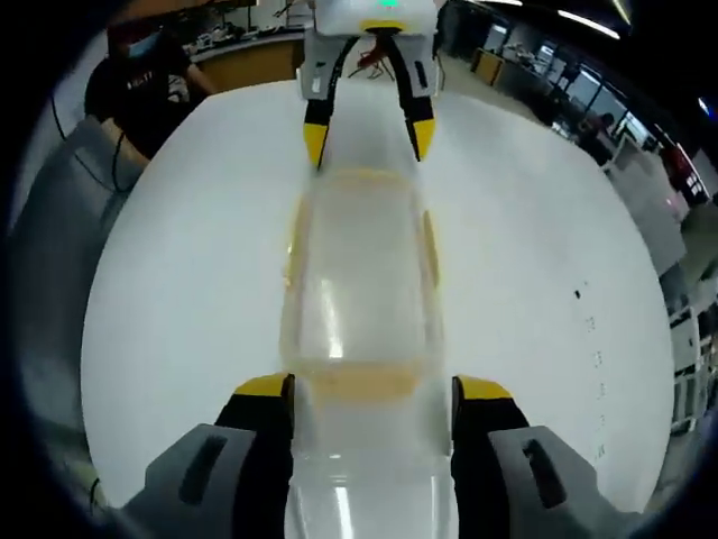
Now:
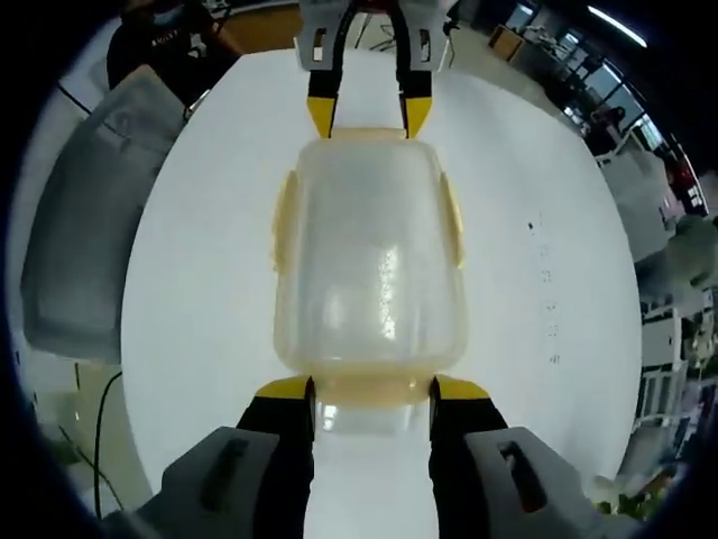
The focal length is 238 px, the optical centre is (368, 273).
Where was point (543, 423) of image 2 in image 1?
out of view
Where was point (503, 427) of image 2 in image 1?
on the gripper
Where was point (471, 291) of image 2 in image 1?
hidden
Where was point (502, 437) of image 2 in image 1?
on the gripper
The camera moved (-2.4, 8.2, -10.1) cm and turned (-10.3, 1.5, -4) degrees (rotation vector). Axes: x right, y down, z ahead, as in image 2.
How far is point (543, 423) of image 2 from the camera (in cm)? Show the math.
Same point in image 1: out of view, so can't triangulate
Depth by eye: about 22.6 cm
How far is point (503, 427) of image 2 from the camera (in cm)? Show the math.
Same point in image 1: it moves with the camera, so can't triangulate
Depth by eye: about 5.9 cm
